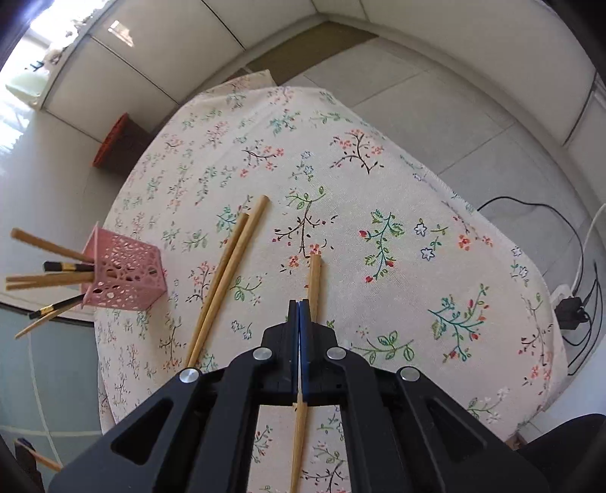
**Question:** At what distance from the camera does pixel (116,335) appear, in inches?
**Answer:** 11.5 inches

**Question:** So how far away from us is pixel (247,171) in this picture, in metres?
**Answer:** 0.236 metres

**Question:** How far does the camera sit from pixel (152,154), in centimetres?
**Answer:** 34.9 centimetres

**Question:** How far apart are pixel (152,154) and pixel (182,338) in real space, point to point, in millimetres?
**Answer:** 339 millimetres

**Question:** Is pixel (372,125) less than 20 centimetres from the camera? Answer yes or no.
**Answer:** no

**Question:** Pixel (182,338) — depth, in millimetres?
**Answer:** 220 millimetres

